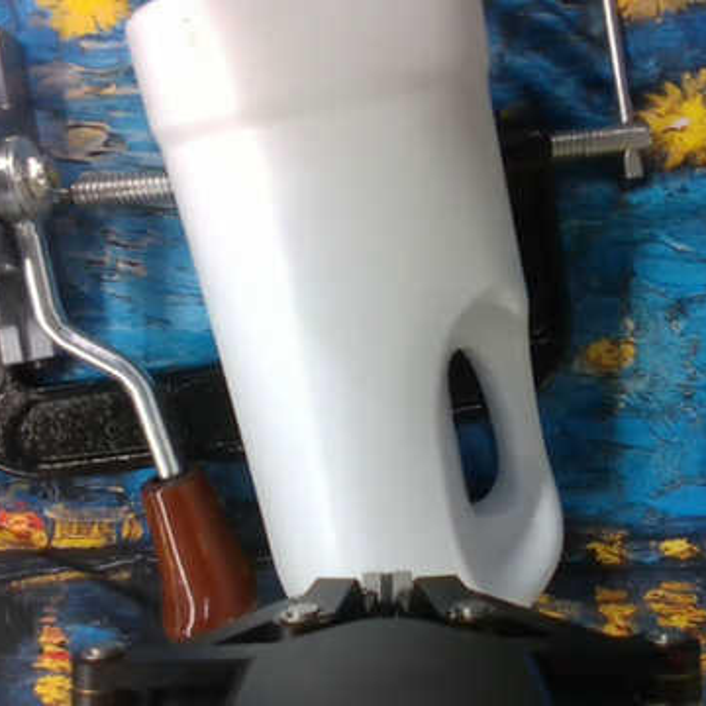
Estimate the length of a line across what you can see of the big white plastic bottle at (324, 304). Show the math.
Real size ~ 11.9 cm
Opposite edges: (212, 322), (520, 274)
Apparent size = sqrt((520 - 212)**2 + (322 - 274)**2) = 312 px
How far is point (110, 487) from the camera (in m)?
0.43
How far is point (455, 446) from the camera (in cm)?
33.6
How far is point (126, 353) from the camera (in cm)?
38.6
